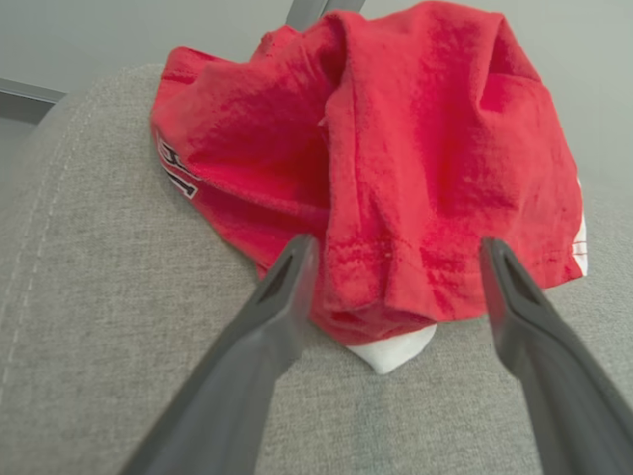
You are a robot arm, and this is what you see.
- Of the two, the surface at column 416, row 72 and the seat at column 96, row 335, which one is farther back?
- Looks like the seat at column 96, row 335.
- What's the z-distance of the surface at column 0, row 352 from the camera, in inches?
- 6.0 inches, roughly.
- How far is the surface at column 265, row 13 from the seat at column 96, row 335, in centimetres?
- It comes to 44.7 centimetres.
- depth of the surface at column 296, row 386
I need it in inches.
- Approximately 6.0 inches.
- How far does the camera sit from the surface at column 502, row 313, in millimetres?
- I'd estimate 81 millimetres.
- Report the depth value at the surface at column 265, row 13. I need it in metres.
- It's roughly 0.488 metres from the lens.
